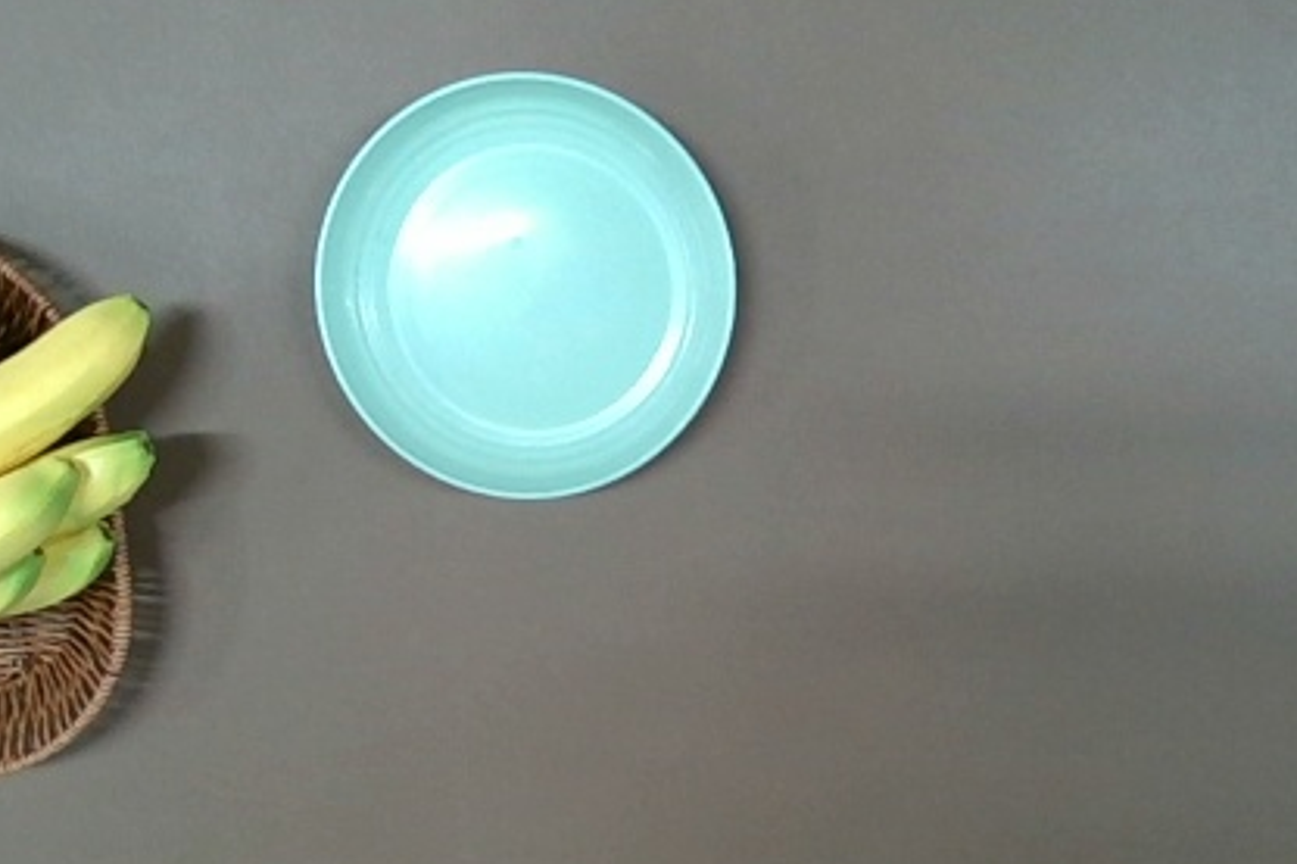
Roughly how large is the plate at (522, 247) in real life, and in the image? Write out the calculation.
Real size ≈ 19.9 cm
Edges: (525, 73), (525, 497)
Size in pixels = 497 - 73 = 424 px
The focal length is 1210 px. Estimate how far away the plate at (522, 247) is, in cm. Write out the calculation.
Distance = focal length × real size / size in pixels = 1210 × 19.9 / 424 = 56.8 cm
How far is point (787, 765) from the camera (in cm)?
63.9
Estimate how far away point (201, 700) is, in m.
0.636
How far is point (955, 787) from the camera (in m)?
0.640
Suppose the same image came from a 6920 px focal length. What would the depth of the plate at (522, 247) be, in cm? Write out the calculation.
Distance = focal length × real size / size in pixels = 6920 × 19.9 / 424 = 324.8 cm
